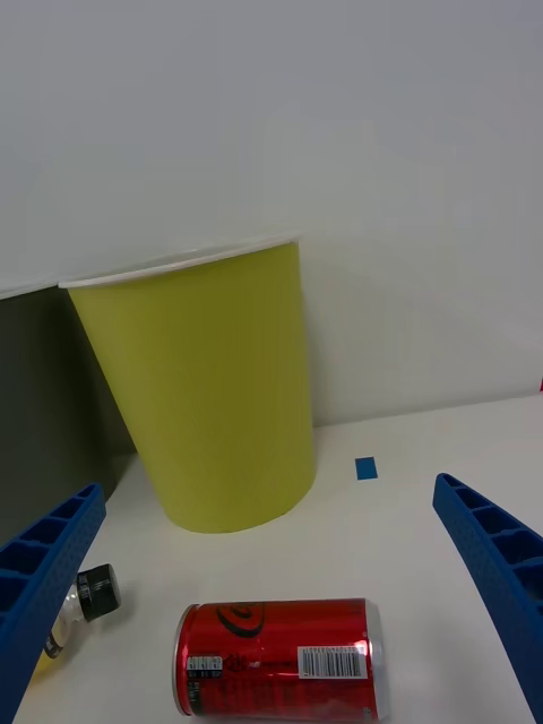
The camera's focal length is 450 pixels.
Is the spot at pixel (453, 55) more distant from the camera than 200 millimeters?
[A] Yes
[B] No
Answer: [A] Yes
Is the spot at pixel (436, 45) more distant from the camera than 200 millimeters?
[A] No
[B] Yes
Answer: [B] Yes
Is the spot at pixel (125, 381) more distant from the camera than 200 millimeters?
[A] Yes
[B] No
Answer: [A] Yes
